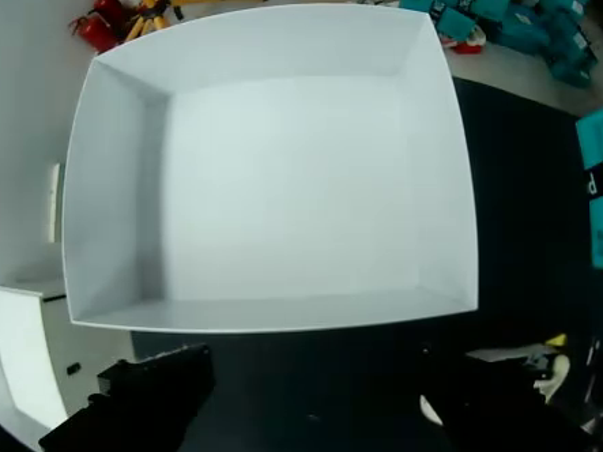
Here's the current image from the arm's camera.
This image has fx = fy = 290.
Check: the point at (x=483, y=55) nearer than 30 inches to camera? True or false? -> False.
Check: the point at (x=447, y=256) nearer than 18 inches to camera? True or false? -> True.
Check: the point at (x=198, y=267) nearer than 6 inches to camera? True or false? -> False.
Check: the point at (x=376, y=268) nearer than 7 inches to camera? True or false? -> False.
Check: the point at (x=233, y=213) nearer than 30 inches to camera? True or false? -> True.
